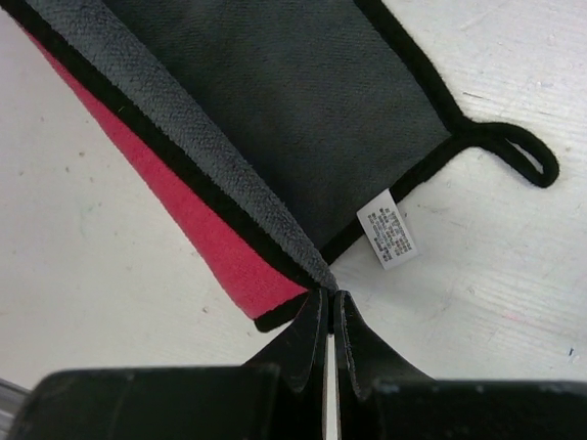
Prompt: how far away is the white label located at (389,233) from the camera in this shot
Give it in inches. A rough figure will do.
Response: roughly 9 in

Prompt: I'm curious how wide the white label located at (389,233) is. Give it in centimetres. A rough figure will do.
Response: roughly 2 cm

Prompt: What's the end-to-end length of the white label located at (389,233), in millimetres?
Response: roughly 38 mm

